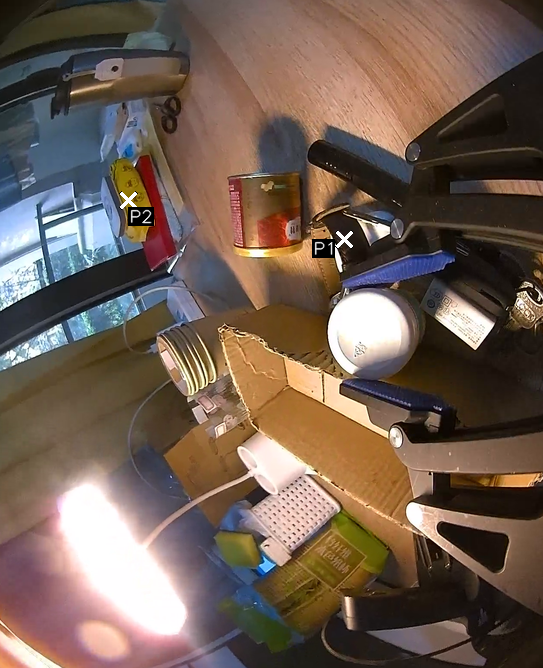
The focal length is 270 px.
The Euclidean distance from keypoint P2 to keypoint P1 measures 333 mm.
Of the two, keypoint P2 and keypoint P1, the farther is keypoint P2.
